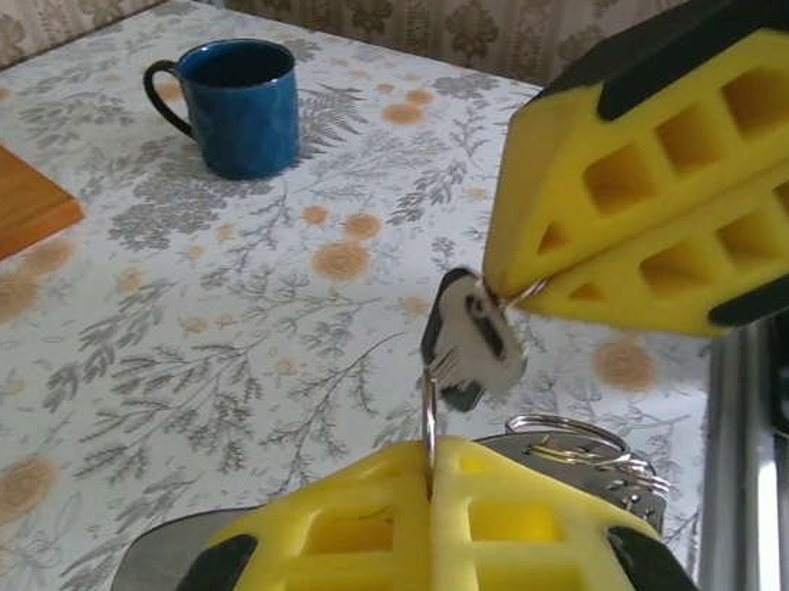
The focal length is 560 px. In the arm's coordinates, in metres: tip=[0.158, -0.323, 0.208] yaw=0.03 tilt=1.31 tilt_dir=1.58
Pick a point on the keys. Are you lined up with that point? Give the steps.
Keys: at (471, 346)
Where the gripper would land, going straight down: below the picture
Offset right in the picture ~ 0.009 m
Offset up in the picture ~ 0.026 m
Picture right, in the arm's axes = (cos(yaw), sin(yaw)) = (cos(0.03), sin(0.03)) = (1.000, 0.030)
Picture up, in the arm's axes = (-sin(yaw), cos(yaw)) = (-0.030, 1.000)
Move = offset right * picture right + offset up * picture up = 0.009 * (1.000, 0.030) + 0.026 * (-0.030, 1.000) = (0.008, 0.026) m
Target = tip + move = (0.158, -0.323) + (0.008, 0.026) = (0.166, -0.297) m
Distance to move = sqrt(0.008**2 + 0.026**2) = 0.027 m
Lined up (within 0.02 m)? 0.027 >= 0.02, so no
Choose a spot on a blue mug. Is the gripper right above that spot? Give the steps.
Blue mug: at (238, 105)
Where the gripper would land, going straight down: below the picture
Offset right in the picture ~ -0.128 m
Offset up in the picture ~ 0.336 m
Picture right, in the arm's axes = (cos(yaw), sin(yaw)) = (cos(0.03), sin(0.03)) = (1.000, 0.030)
Picture up, in the arm's axes = (-sin(yaw), cos(yaw)) = (-0.030, 1.000)
Move = offset right * picture right + offset up * picture up = -0.128 * (1.000, 0.030) + 0.336 * (-0.030, 1.000) = (-0.138, 0.332) m
Target = tip + move = (0.158, -0.323) + (-0.138, 0.332) = (0.020, 0.009) m
Distance to move = sqrt((-0.138)**2 + 0.332**2) = 0.360 m
Lined up (within 0.02 m)? 0.360 >= 0.02, so no
